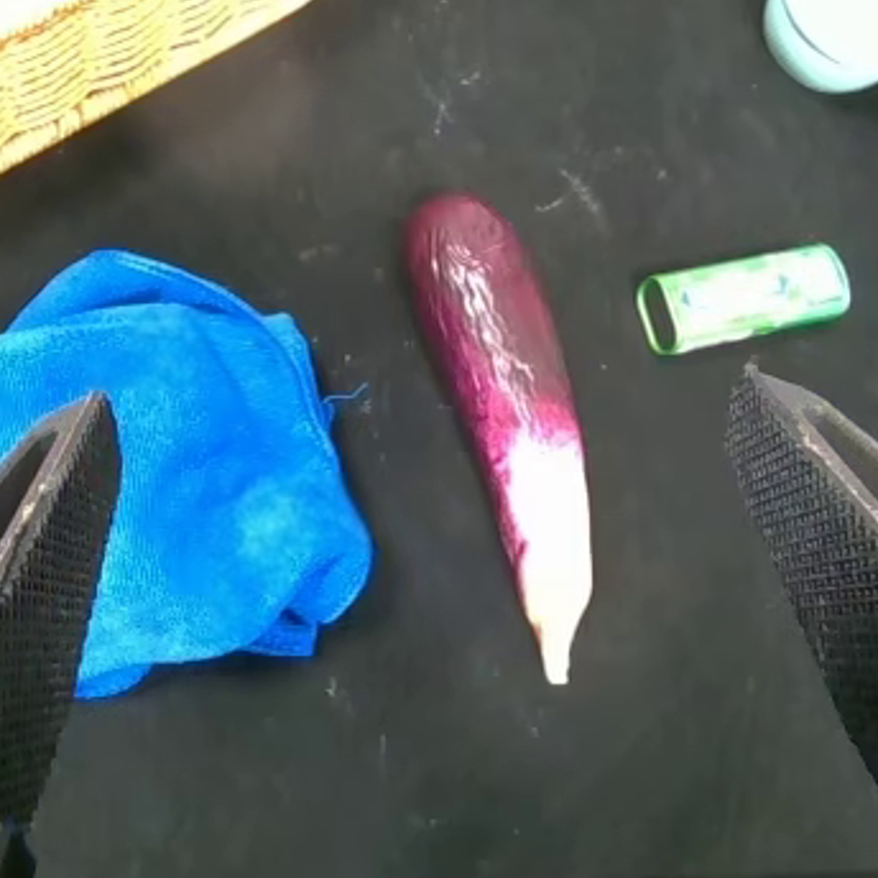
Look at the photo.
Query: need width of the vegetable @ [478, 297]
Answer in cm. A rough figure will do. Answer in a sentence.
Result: Measured across, the vegetable @ [478, 297] comes to 3 centimetres.
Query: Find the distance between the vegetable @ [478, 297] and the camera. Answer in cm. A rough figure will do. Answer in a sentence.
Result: Looking through the camera, the vegetable @ [478, 297] is about 28 centimetres away.
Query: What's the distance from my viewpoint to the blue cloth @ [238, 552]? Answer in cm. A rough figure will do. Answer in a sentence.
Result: Along the camera's viewing axis, the blue cloth @ [238, 552] is 23 centimetres out.
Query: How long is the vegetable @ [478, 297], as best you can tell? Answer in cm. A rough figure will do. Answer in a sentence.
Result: The overall length of the vegetable @ [478, 297] works out to 15 centimetres.
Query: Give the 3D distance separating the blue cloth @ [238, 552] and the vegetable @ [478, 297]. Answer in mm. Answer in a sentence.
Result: As the crow flies, the blue cloth @ [238, 552] to the vegetable @ [478, 297] is 118 millimetres.
